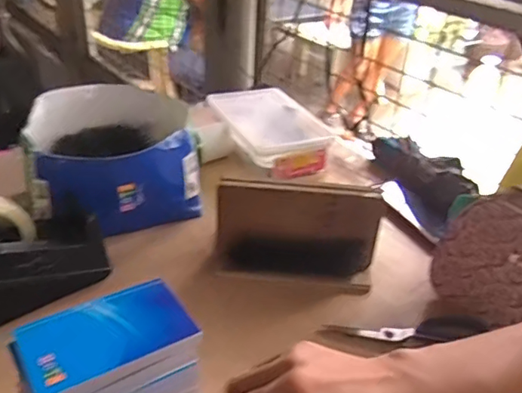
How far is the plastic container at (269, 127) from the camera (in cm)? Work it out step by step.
Endpoints: (223, 92), (318, 172)
Real span: about 22.4 cm
Span in the image = sqrt((318 - 223)^2 + (172 - 92)^2) = 124 px
Focal length: about 530 px
Distance from the camera = focal length * real span / span in the image = 530 * 22.4 / 124 = 95.7 cm
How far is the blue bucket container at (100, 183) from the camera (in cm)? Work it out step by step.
Endpoints: (23, 146), (196, 147)
Real span: about 24.9 cm
Span in the image = sqrt((196 - 23)^2 + (147 - 146)^2) = 173 px
Distance from the camera = focal length * real span / span in the image = 530 * 24.9 / 173 = 76.3 cm
